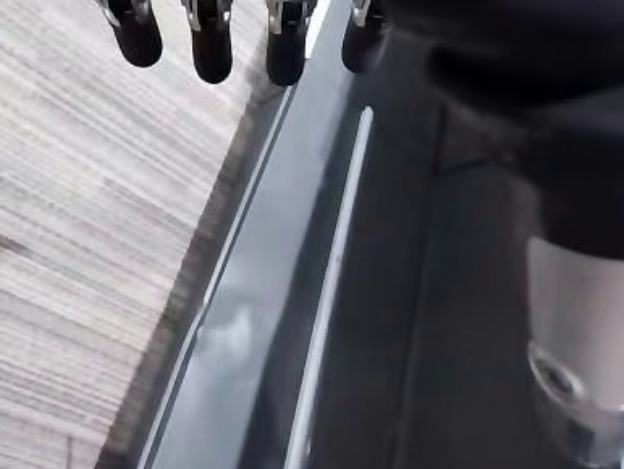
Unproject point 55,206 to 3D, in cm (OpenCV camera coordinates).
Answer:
(-30.9, -3.4, 56.8)

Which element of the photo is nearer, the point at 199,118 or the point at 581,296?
the point at 581,296

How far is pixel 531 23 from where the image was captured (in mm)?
57

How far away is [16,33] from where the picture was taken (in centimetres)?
56.4

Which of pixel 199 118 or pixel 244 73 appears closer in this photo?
pixel 199 118

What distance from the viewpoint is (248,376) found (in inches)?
21.70

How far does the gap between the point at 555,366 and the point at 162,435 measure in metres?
0.46

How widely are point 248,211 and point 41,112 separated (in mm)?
287

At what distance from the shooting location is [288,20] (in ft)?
0.50

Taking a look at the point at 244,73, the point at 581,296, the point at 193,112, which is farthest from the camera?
the point at 244,73

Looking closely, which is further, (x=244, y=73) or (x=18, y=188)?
(x=244, y=73)

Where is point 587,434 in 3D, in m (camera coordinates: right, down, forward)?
(0.054, 0.039, 0.106)

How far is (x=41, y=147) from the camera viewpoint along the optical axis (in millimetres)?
566

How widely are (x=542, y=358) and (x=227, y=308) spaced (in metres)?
0.47

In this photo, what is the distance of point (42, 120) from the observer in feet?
1.88

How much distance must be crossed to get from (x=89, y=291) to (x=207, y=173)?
234mm

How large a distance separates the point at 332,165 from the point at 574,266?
0.59 m

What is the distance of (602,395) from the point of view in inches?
3.75

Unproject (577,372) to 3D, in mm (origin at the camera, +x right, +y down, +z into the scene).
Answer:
(46, 24, 94)

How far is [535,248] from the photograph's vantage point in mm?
84

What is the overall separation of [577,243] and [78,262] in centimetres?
59.5

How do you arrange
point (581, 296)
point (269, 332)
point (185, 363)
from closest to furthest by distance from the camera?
point (581, 296) < point (185, 363) < point (269, 332)

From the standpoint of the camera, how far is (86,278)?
58.0 cm
